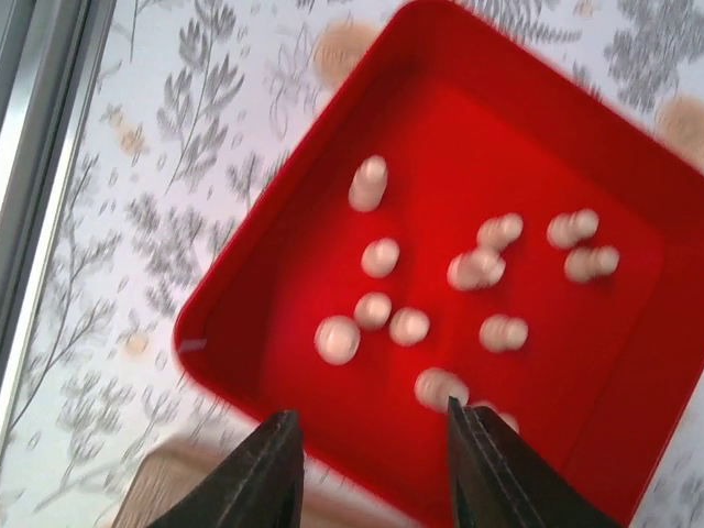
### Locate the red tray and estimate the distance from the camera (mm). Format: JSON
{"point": [623, 363], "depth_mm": 235}

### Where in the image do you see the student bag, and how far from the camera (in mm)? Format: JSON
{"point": null, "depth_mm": null}

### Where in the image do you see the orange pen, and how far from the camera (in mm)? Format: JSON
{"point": null, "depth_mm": null}

